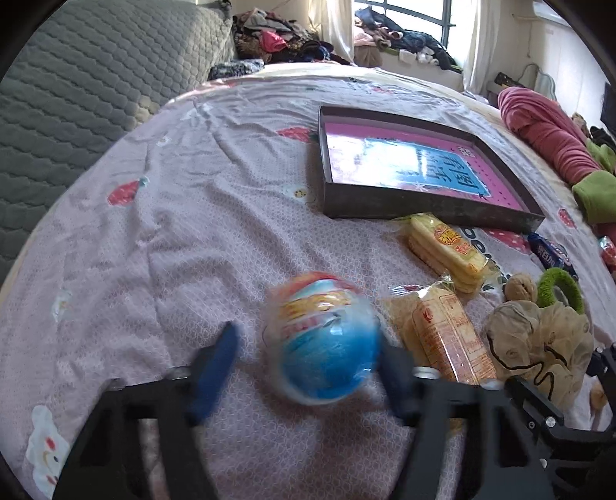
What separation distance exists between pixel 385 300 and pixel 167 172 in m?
0.282

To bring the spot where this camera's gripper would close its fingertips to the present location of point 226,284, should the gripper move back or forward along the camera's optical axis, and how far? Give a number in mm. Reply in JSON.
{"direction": "forward", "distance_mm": 23}

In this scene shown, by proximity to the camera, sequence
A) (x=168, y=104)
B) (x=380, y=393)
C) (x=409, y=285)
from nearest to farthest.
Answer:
(x=380, y=393) → (x=409, y=285) → (x=168, y=104)

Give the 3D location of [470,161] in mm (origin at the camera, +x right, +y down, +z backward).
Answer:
(275, -169, -296)

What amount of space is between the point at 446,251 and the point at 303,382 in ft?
0.446

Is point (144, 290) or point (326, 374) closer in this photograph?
point (326, 374)

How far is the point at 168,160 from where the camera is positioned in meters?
0.269

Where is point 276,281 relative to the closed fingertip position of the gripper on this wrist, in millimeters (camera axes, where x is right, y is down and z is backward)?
(-18, -23, -29)

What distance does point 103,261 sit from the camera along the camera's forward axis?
0.158m

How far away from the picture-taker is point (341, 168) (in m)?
0.252

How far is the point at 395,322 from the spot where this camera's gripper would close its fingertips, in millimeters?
56

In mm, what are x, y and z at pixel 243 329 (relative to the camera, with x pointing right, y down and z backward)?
(-36, 39, -134)

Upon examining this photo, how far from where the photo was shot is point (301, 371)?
0.091 m

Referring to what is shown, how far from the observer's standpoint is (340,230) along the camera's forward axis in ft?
0.640

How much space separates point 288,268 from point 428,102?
2.282 ft

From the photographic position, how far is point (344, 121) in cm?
33.5

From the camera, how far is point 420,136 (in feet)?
1.088

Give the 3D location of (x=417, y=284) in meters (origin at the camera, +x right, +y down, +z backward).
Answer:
(0.084, 0.016, -0.161)

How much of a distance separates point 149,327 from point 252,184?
0.551ft

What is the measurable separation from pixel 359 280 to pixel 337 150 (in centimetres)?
19.6

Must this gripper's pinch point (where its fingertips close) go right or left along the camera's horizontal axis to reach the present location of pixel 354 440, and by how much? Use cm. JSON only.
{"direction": "right", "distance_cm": 2.7}

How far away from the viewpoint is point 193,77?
2.215 ft

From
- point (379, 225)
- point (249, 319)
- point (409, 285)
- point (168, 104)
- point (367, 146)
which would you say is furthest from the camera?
point (168, 104)

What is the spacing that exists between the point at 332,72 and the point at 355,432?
1217 mm

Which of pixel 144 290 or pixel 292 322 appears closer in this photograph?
pixel 292 322

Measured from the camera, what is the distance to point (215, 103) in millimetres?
428

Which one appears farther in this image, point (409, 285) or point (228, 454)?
point (409, 285)
